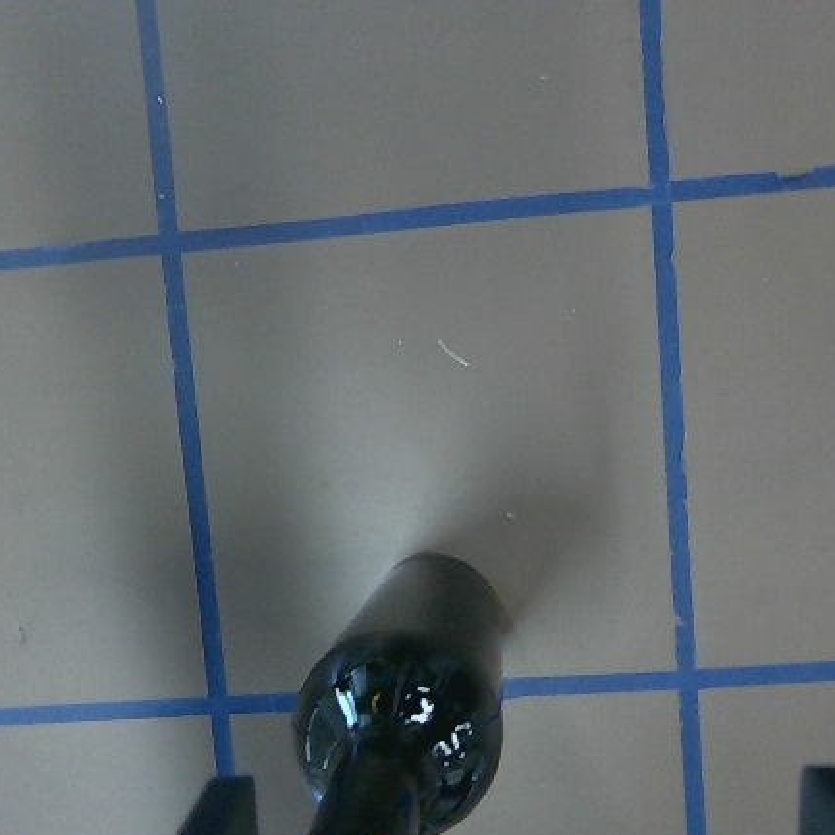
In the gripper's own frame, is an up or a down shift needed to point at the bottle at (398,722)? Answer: down
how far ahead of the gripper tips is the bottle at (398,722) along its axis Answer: 11.7 centimetres
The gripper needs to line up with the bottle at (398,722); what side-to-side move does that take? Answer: left: 3.0 centimetres
